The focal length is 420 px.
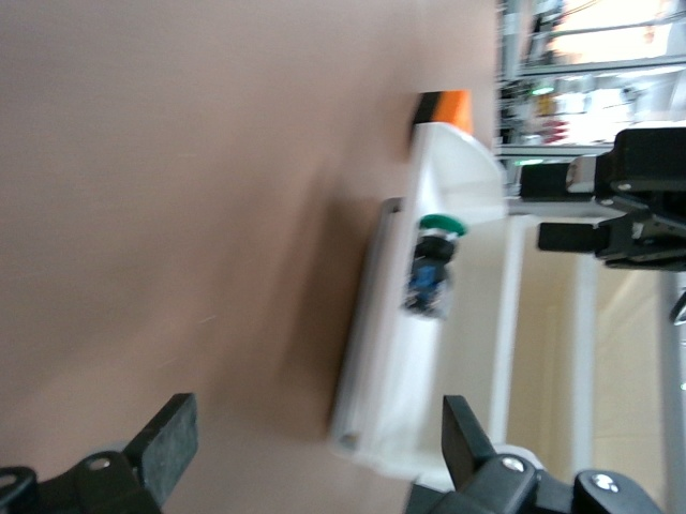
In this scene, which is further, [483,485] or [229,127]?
[229,127]

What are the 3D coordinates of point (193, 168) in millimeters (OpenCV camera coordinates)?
(-83, -50, 225)

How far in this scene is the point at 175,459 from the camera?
0.430ft

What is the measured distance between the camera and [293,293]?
0.334 meters

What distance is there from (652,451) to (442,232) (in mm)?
256

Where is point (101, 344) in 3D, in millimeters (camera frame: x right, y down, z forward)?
(-111, 37, 187)

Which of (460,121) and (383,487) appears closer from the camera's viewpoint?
(460,121)

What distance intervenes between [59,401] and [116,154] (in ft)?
0.355

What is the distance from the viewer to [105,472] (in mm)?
101

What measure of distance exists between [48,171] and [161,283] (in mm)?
74

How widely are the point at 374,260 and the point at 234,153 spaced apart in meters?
0.247

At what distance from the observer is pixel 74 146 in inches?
6.56

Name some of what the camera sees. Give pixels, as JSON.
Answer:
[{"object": "button", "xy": [434, 262]}, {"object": "drawer", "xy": [386, 353]}]

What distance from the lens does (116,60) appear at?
17.8 centimetres

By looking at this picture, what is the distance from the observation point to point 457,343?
0.446m

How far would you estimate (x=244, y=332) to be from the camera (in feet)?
0.925

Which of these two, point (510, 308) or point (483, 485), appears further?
point (510, 308)

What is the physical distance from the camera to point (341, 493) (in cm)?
47.7
